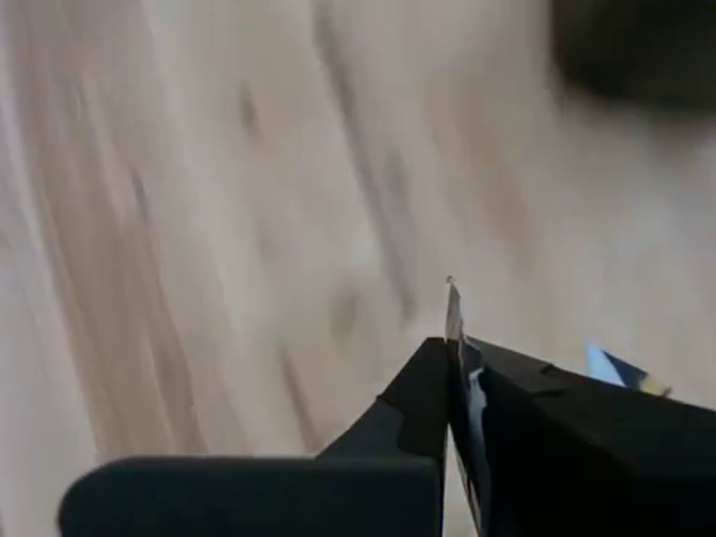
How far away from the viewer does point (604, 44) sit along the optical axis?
0.252 metres

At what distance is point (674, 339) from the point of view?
26.9 centimetres

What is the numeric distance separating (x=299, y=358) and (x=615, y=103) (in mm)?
245

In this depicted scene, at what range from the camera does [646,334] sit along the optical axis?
0.881 ft

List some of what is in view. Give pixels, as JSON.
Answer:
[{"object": "thin white scrap", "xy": [452, 322]}]

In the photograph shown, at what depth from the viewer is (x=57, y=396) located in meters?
0.258

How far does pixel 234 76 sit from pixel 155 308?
0.137 m

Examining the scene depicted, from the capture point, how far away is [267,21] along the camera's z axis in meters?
0.287

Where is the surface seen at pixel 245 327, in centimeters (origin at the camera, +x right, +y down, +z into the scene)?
(-6.0, 3.2, 26.5)

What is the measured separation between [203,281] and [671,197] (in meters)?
0.280

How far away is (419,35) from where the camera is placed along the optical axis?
28.9 centimetres

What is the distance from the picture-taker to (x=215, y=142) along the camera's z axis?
0.277m

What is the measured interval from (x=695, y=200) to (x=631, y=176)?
4.4cm

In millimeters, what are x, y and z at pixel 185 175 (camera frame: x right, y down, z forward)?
(-94, -51, 274)

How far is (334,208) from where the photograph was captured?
10.79 inches
